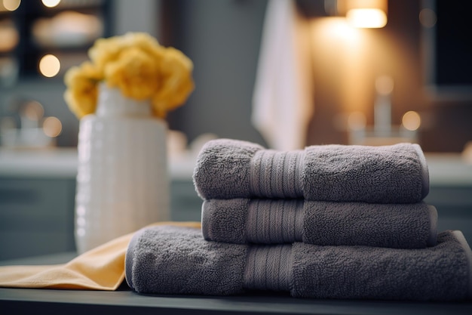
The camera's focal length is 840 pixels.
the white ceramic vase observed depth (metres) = 1.46
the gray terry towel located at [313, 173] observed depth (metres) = 1.15
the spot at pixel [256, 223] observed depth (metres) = 1.17
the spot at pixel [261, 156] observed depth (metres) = 1.19
